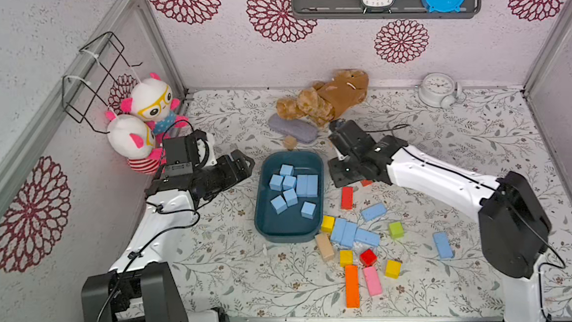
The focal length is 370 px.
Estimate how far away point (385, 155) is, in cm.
64.2
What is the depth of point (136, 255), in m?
0.464
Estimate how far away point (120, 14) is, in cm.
89.9
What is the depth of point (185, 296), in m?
0.831
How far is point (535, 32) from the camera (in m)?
1.119
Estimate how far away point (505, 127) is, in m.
1.140
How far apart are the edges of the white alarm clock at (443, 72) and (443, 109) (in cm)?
13.6
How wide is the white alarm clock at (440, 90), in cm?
14.3
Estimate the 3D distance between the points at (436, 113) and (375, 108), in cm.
19.7
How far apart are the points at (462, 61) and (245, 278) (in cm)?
91.9
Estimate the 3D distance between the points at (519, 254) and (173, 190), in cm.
53.3
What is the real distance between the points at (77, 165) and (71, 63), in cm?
21.8
